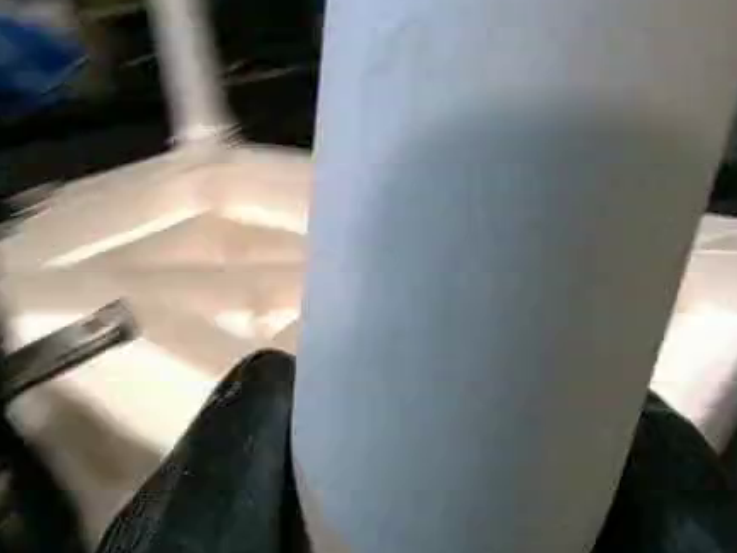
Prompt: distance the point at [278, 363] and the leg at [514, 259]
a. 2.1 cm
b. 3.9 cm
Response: b. 3.9 cm

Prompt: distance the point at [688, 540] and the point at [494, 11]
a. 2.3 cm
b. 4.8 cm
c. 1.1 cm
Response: b. 4.8 cm

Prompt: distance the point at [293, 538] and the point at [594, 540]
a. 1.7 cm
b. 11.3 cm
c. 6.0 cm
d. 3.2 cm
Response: d. 3.2 cm

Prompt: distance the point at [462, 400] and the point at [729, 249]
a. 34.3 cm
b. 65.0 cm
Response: a. 34.3 cm

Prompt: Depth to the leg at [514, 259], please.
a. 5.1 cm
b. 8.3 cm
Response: a. 5.1 cm

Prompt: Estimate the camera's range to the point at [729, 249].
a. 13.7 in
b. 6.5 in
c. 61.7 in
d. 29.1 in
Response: a. 13.7 in

